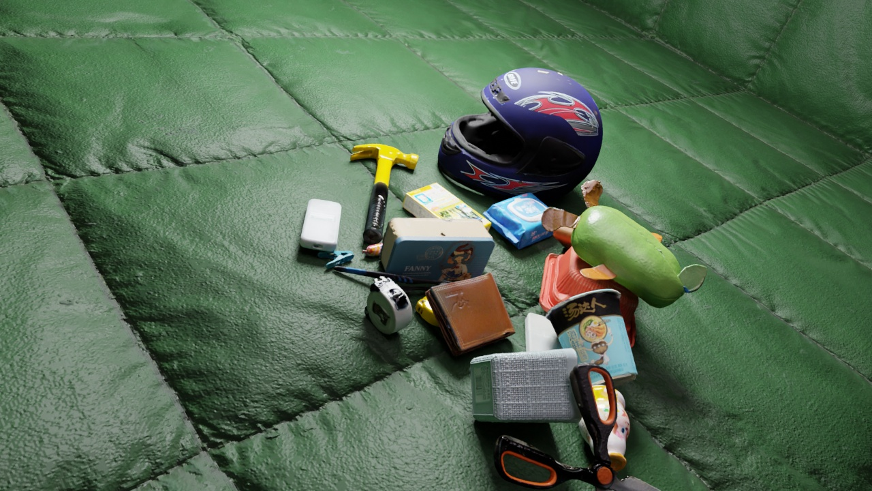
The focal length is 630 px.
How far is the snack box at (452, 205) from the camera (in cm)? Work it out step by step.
Edge pixels: (402, 207), (490, 222)
Real span ≈ 15.8 cm
Apparent span = √((490 − 402)² + (222 − 207)²) = 89 px
Distance from the camera = focal length × real span / apparent span = 630 × 15.8 / 89 = 111.8 cm
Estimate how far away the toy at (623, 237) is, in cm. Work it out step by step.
Edge pixels: (549, 207), (671, 304)
Real span ≈ 24.3 cm
Apparent span = √((671 − 549)² + (304 − 207)²) = 156 px
Distance from the camera = focal length × real span / apparent span = 630 × 24.3 / 156 = 98.1 cm
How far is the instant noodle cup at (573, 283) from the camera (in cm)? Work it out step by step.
Edge pixels: (543, 271), (636, 309)
Real span ≈ 16.5 cm
Apparent span = √((636 − 543)² + (309 − 271)²) = 100 px
Distance from the camera = focal length × real span / apparent span = 630 × 16.5 / 100 = 104.0 cm
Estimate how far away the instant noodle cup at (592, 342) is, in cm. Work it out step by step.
Edge pixels: (596, 289), (618, 384)
Real span ≈ 13.6 cm
Apparent span = √((618 − 596)² + (384 − 289)²) = 98 px
Distance from the camera = focal length × real span / apparent span = 630 × 13.6 / 98 = 87.4 cm
